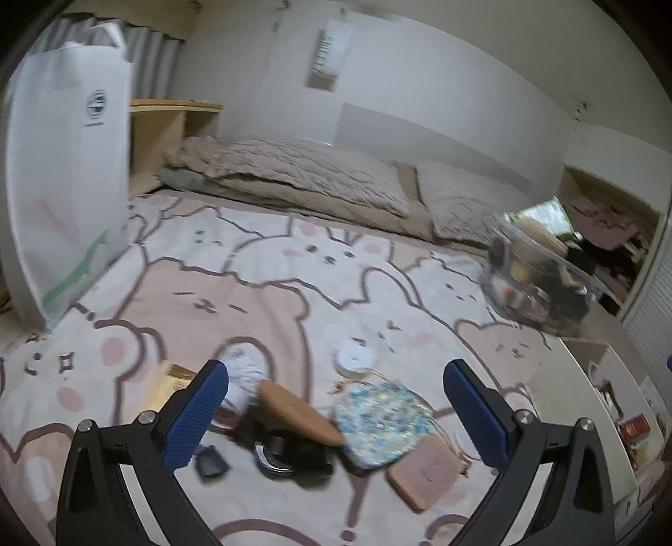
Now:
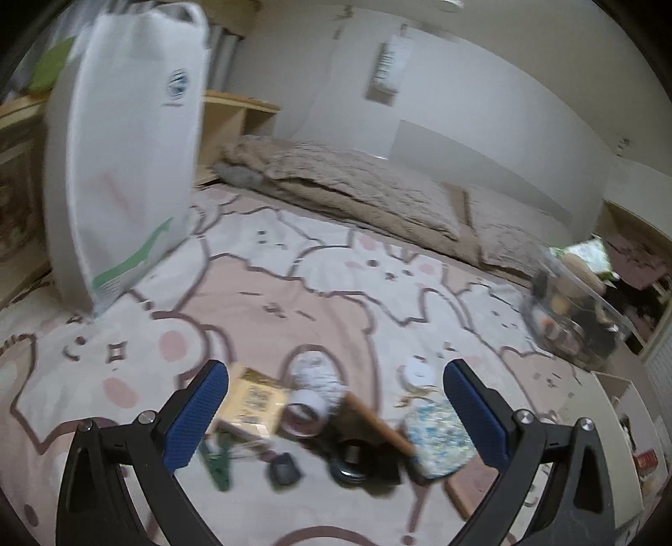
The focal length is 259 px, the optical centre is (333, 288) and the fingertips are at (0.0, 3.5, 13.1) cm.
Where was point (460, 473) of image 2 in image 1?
[403, 462]
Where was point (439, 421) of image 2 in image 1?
[376, 406]
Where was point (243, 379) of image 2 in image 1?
[169, 375]
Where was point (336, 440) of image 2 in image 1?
[261, 431]
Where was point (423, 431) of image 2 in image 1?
[357, 418]
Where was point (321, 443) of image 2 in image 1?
[244, 435]
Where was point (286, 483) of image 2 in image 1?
[213, 476]
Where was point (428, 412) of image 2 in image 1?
[363, 397]
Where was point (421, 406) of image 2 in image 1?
[354, 391]
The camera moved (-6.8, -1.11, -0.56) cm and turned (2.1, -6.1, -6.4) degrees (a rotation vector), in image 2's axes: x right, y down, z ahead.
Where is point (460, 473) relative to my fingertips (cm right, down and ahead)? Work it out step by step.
In image 1: (403, 462)
Lens distortion: too large to triangulate
Depth by eye ~ 20.3 cm
Right of the camera ~ 13.9 cm
Down from the camera ~ 20.3 cm
From the fingertips = (right, down, depth) - fingertips = (13.9, 20.3, 20.3) - (0.0, 3.5, 13.1) = (13.9, 16.8, 7.2) cm
Would closing now pinch that exact spot? no
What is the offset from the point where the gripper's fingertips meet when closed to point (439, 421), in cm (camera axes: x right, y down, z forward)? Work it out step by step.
In image 1: (376, 406)
Lens distortion: too large to triangulate
Depth by eye ~ 26.0 cm
Right of the camera ~ 12.7 cm
Down from the camera ~ 15.9 cm
From the fingertips = (right, down, depth) - fingertips = (12.7, 15.9, 26.0) - (0.0, 3.5, 13.1) = (12.7, 12.4, 12.9) cm
Would closing now pinch that exact spot? no
